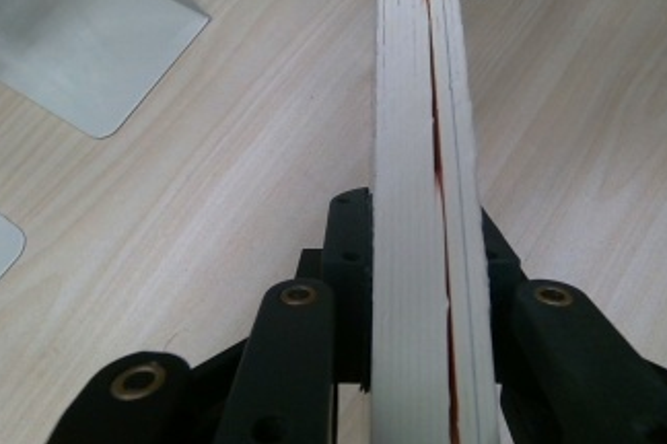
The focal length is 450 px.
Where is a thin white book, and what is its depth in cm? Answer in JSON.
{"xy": [433, 379], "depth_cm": 6.6}
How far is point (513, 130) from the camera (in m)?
0.21
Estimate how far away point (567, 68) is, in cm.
21.6
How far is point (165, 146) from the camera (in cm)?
21.1
